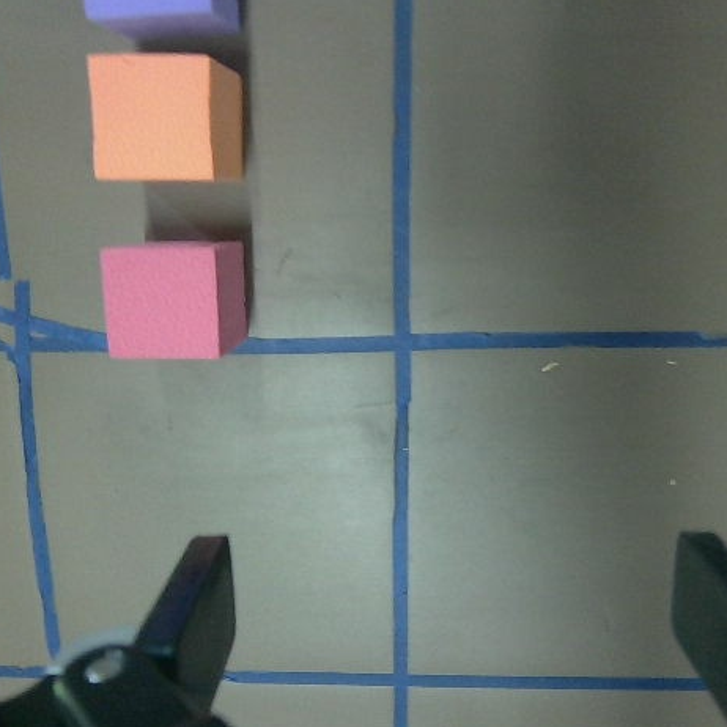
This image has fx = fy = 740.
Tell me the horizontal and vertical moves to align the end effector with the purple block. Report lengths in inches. 4.8 to the left and 6.4 up
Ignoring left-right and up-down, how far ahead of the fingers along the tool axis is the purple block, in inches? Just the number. 9.3
